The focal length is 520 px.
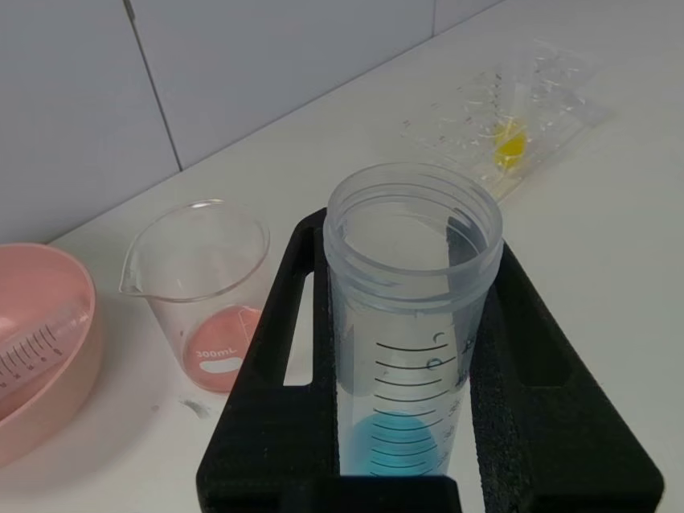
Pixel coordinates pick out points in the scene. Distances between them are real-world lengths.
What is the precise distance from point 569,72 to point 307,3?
0.316 metres

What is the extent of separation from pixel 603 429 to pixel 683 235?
1.420 feet

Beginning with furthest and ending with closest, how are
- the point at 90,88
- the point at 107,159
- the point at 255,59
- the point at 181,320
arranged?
1. the point at 255,59
2. the point at 107,159
3. the point at 90,88
4. the point at 181,320

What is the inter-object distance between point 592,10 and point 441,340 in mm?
792

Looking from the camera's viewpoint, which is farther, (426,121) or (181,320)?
(426,121)

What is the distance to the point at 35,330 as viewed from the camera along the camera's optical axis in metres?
0.325

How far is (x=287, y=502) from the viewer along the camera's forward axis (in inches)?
2.46

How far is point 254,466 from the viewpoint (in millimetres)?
67

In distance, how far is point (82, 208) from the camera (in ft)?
1.533

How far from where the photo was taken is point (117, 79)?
428 mm

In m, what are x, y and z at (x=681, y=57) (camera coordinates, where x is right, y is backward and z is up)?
(0.415, -0.617, 0.243)

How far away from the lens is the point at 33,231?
0.447 meters

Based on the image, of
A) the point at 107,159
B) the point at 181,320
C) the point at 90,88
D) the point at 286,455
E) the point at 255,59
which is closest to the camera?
the point at 286,455

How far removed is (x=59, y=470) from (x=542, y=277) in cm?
36.1

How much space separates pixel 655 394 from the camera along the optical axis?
333 millimetres

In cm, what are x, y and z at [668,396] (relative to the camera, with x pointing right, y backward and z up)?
(21.1, -33.1, -9.0)

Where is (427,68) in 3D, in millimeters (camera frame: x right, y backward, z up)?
(105, -628, 230)

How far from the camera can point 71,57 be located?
39.4 cm

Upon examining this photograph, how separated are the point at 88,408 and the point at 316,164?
29.0 cm

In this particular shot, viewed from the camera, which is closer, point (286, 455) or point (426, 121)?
point (286, 455)

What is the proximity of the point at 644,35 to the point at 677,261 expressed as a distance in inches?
16.00

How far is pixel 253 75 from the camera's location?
1.733 feet

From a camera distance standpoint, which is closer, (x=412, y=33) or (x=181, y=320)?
(x=181, y=320)
